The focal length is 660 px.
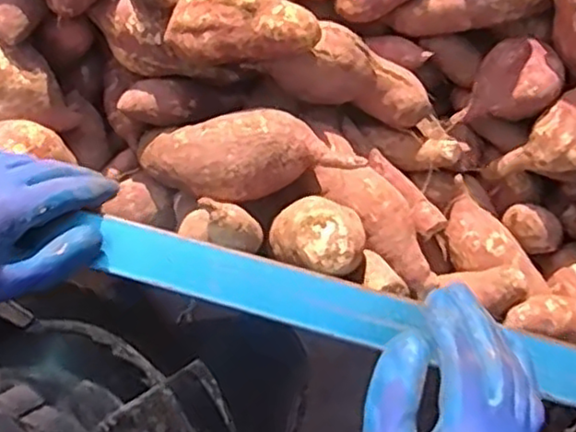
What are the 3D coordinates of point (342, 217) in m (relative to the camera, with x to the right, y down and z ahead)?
(0.042, -0.002, 0.530)

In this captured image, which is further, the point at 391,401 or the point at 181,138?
the point at 181,138

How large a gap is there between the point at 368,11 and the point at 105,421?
43.7 centimetres

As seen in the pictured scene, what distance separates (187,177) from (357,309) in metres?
0.190

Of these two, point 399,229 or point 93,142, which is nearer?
point 399,229

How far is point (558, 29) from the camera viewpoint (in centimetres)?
65.0

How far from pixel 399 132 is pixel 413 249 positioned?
0.129 metres

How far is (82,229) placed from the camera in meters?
0.463

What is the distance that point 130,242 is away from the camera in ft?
1.610

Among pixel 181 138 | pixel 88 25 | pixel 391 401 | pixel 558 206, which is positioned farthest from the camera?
pixel 558 206

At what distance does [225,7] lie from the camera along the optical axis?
1.818 ft

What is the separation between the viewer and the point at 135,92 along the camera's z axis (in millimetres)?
633

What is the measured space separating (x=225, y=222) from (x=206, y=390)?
0.176m

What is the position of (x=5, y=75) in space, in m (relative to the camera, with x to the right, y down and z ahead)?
(-0.265, -0.132, 0.601)

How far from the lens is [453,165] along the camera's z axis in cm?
68.7

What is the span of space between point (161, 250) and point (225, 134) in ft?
0.416

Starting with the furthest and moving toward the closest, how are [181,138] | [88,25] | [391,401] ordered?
[88,25] → [181,138] → [391,401]

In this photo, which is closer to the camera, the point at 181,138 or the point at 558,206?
the point at 181,138

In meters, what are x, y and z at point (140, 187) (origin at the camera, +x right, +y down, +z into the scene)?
(-0.151, -0.032, 0.678)

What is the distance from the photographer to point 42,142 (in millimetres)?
582

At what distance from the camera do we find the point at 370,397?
0.405 meters

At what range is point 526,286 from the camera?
654mm

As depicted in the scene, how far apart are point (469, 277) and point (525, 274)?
55 mm
